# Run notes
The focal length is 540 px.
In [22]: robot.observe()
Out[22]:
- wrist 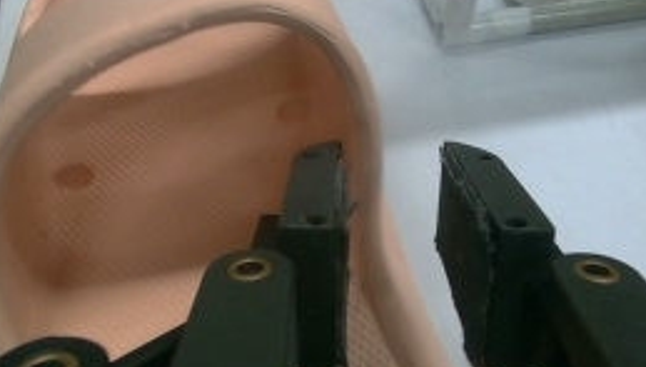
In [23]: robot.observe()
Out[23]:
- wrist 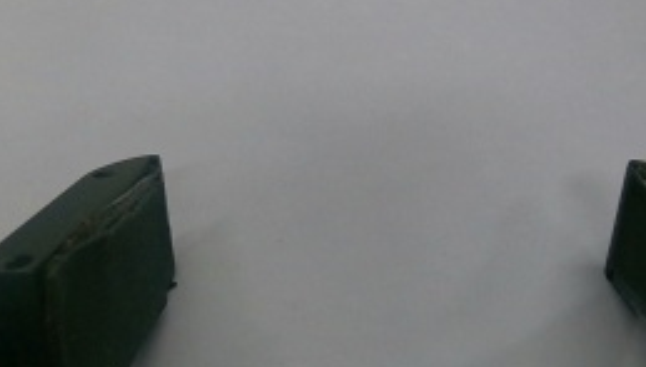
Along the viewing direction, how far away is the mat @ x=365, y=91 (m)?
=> 0.133
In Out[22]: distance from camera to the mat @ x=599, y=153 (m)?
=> 0.181
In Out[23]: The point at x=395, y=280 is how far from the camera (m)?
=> 0.104
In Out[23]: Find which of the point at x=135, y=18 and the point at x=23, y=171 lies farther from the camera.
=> point at x=135, y=18
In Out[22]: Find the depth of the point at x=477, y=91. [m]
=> 0.197
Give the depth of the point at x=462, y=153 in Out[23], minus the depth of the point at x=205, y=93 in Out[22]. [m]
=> -0.046
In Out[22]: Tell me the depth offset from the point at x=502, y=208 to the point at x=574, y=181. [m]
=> 0.090
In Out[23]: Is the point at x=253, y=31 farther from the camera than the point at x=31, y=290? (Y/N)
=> Y
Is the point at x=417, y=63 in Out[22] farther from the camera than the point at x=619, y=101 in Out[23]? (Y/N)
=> Y
